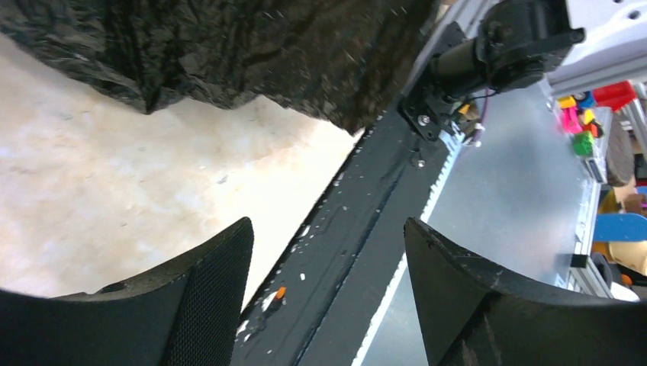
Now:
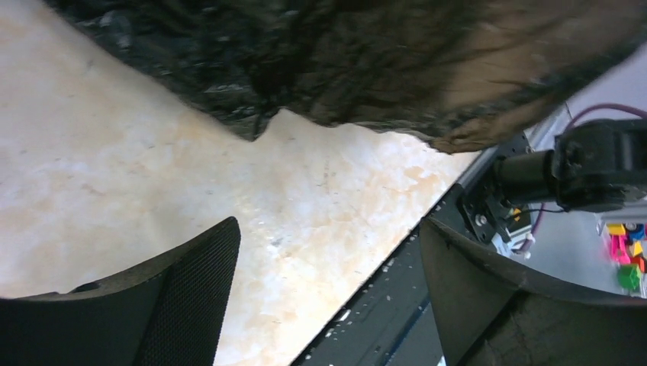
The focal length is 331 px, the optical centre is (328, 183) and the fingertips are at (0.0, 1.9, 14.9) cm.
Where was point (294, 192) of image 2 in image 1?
[228, 131]
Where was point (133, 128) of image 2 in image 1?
[43, 104]
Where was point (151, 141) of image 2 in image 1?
[66, 113]
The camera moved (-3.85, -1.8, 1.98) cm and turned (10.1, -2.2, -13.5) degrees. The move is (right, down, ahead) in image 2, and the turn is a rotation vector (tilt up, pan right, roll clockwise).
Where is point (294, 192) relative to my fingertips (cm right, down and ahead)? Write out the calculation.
Match in image 1: (228, 131)
Lens distortion: small
Without the rotation = (228, 131) rotated by (-10.1, 2.2, 13.5) degrees = (251, 170)
Shift in x = 251 - 294 = -43 px
Pixels from centre = 251 - 328 = -77 px
Depth = (focal length · move right - pixels from centre · move ahead) / shift = (331 · (-3.85) - (-77) · 1.98) / (-43) = (-1274.35 - (-152.46)) / (-43) = -1121.89 / (-43) = 26.1 cm
Right of the camera = (x - centre x) · depth / focal length = (294 - 328) · 26.1 / 331 = -2.7 cm
Down from the camera = (y - centre y) · depth / focal length = (192 - 183) · 26.1 / 331 = 0.7 cm
Offset = (right, down, depth) - fingertips = (-2.7, 0.7, 26.1) - (0.0, 1.9, 14.9) = (-2.7, -1.2, 11.2) cm
Between the fingers? no
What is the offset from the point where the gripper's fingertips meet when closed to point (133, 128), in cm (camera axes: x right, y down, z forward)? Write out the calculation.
Match in image 1: (43, 104)
Lens distortion: small
Without the rotation = (43, 104) rotated by (-10.1, 2.2, 13.5) degrees = (93, 107)
Shift in x = 93 - 133 = -40 px
Pixels from centre = 93 - 328 = -235 px
Depth = (focal length · move right - pixels from centre · move ahead) / shift = (331 · (-3.85) - (-235) · 1.98) / (-40) = (-1274.35 - (-465.3)) / (-40) = -809.05 / (-40) = 20.2 cm
Right of the camera ≈ -12.1 cm
Down from the camera ≈ -3.4 cm
Offset = (right, down, depth) - fingertips = (-12.1, -3.4, 20.2) - (0.0, 1.9, 14.9) = (-12.1, -5.3, 5.3) cm
Between the fingers? no
